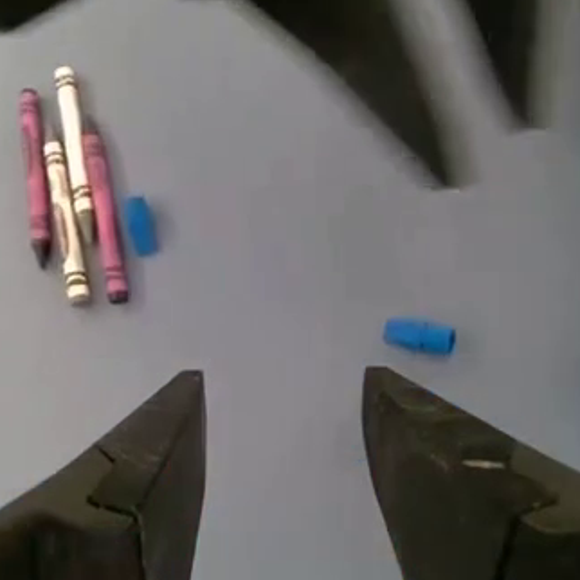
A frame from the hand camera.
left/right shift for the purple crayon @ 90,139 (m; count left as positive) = 0.072
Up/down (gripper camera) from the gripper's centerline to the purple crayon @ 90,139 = up
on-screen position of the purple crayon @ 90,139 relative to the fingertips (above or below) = above
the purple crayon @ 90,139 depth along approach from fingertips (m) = 0.179
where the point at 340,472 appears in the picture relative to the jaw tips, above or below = below
